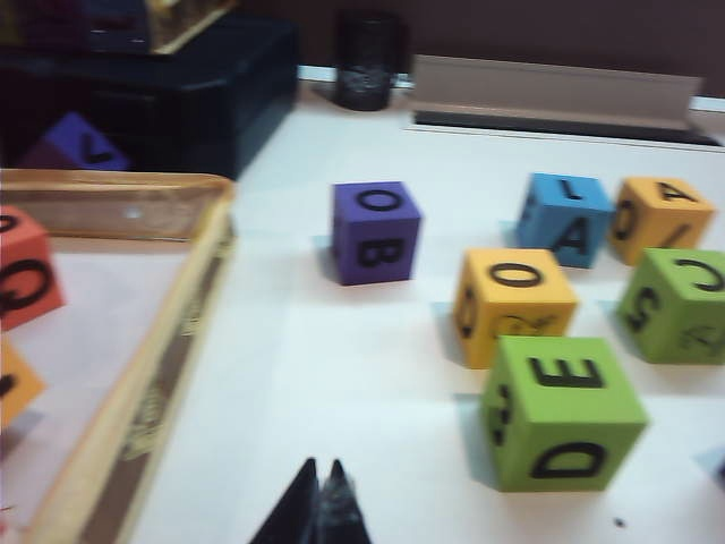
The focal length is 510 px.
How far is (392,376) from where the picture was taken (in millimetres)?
284

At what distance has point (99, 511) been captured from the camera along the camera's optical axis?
18.5 centimetres

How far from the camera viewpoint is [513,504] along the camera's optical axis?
0.229 metres

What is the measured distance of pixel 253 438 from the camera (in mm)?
247

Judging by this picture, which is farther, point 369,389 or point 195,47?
point 195,47

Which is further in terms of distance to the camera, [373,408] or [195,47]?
[195,47]

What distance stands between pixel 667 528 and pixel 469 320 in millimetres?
131

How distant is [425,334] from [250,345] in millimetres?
104

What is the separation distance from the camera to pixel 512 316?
0.271 metres

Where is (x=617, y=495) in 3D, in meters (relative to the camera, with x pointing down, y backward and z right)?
(0.102, -0.236, 0.112)

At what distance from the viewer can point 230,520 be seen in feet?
0.703

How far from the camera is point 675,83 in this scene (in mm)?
655

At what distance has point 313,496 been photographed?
0.085m

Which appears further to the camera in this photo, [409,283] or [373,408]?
[409,283]

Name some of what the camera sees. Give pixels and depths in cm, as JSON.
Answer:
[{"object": "coral block", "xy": [24, 272], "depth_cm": 28.4}, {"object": "wood-rimmed tray", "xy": [126, 204], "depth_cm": 35.2}]

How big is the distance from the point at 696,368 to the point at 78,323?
14.32 inches

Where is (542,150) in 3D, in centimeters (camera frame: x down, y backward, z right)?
(-13.6, -56.8, 18.7)

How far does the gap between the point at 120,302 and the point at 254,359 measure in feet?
0.322
